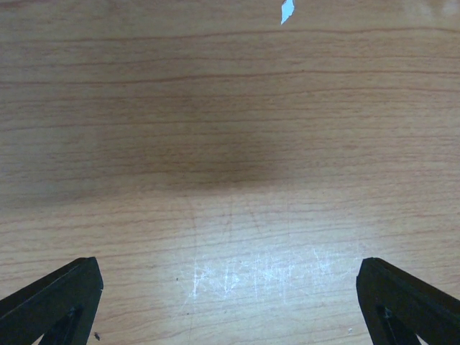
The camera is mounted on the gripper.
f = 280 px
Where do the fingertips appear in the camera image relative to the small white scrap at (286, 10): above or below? below
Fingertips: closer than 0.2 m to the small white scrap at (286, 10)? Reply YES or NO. YES
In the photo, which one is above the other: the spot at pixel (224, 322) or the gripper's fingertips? the gripper's fingertips
